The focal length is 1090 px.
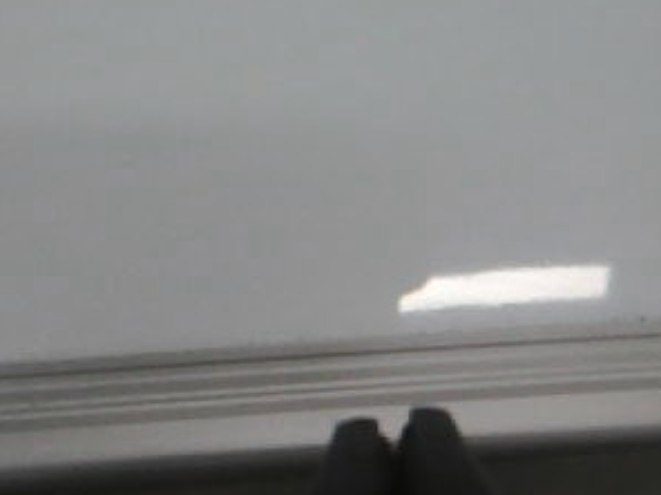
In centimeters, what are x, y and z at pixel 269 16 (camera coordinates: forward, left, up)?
(20.1, 1.1, 4.3)

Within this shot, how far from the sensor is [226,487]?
0.185 metres

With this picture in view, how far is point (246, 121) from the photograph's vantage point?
7.92 inches

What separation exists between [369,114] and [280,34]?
0.022 metres

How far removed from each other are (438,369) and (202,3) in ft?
0.260

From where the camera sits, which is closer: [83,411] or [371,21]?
[83,411]

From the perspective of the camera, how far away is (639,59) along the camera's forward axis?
20.3cm

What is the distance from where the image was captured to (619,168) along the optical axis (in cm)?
20.3

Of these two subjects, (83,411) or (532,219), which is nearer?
(83,411)

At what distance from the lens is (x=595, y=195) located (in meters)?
0.203

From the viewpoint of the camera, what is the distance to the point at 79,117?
0.656 ft

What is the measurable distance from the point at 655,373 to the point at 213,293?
0.259ft

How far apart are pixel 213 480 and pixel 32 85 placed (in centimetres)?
7.7

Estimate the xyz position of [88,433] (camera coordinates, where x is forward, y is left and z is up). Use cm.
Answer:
(18.0, 3.8, -3.0)

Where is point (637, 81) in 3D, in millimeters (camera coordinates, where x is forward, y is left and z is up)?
(203, -58, 32)

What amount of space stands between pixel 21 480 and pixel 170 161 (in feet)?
0.196

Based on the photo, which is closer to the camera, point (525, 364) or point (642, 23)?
point (525, 364)

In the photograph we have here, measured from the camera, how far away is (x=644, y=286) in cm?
19.9

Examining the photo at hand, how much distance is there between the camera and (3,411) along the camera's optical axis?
0.601ft

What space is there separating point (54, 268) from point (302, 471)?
5.8 centimetres

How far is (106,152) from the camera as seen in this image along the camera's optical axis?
200 millimetres
